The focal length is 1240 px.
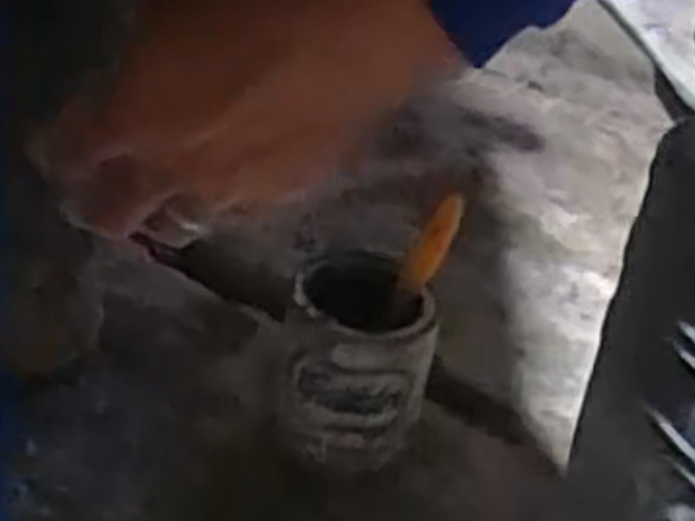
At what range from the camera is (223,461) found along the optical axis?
0.909 meters

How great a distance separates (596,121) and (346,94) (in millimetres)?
1153

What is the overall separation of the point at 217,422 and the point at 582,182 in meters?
0.672

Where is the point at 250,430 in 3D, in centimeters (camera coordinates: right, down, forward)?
(-7.2, 12.5, 92.2)

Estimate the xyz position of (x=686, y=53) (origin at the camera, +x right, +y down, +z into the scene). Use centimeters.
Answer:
(39.7, -24.3, 145.5)

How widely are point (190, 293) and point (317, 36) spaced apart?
0.737 m

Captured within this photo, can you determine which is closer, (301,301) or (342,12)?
(342,12)

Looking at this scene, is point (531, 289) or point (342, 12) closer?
point (342, 12)

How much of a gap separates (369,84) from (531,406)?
2.166 feet

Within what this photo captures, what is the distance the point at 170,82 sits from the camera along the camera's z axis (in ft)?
1.192

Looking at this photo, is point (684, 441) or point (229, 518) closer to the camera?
point (684, 441)

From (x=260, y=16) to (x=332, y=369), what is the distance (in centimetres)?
46.3

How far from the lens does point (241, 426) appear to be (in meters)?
0.921

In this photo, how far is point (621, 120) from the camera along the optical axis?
1.469 metres

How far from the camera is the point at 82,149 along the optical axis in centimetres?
38.5

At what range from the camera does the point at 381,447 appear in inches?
33.39

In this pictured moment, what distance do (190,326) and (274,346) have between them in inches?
4.80

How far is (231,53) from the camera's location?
1.162ft

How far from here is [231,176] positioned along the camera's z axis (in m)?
0.409

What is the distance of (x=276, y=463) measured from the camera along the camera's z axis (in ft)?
3.011

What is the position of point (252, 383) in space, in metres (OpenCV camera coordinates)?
(-0.071, 0.092, 0.938)

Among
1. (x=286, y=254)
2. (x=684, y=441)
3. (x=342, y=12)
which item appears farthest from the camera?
(x=286, y=254)

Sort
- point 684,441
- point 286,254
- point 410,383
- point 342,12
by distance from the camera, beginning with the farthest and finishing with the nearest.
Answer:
point 286,254, point 410,383, point 684,441, point 342,12
